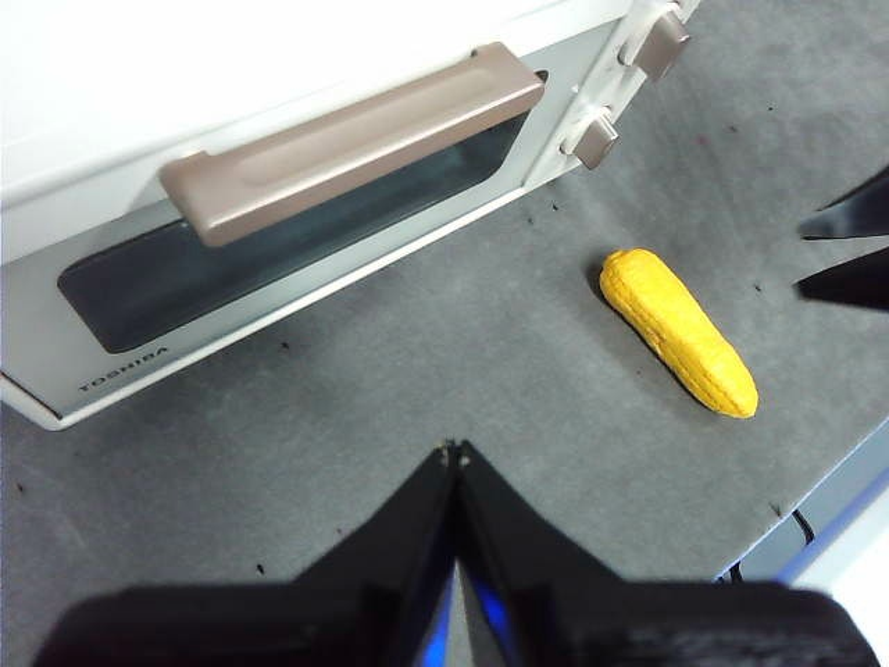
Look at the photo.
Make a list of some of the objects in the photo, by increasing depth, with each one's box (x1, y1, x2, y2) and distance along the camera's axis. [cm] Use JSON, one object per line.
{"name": "white toaster oven", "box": [1, 0, 697, 429], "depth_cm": 18.7}
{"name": "yellow toy banana", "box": [600, 249, 758, 418], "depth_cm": 41.3}

